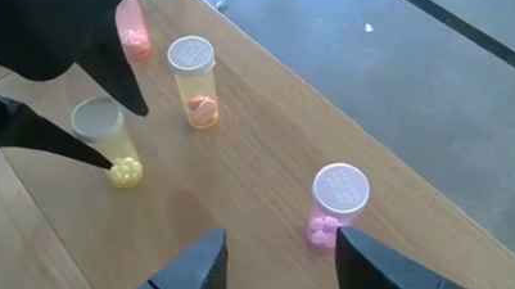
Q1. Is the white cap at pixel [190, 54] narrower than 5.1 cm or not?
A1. yes

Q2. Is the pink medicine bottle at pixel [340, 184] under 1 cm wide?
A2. no

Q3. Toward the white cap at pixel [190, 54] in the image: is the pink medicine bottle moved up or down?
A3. up

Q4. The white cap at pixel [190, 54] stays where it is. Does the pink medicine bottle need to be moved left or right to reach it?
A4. left

